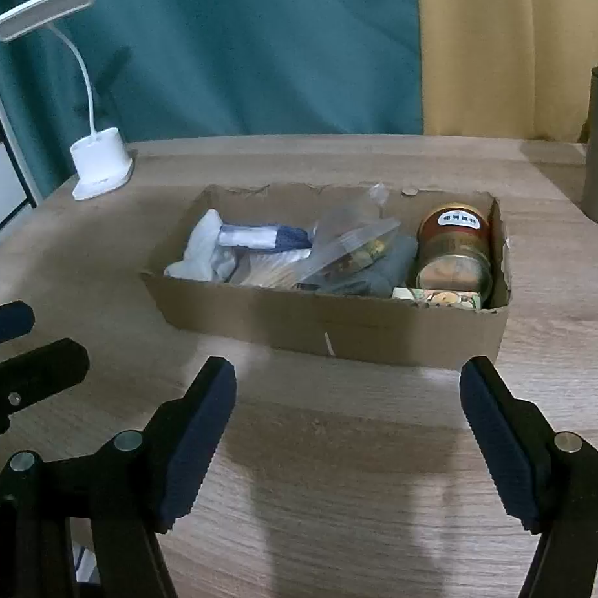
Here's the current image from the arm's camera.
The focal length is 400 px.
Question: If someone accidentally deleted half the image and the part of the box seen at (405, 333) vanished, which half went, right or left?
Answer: right

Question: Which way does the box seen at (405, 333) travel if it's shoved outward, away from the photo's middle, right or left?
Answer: right

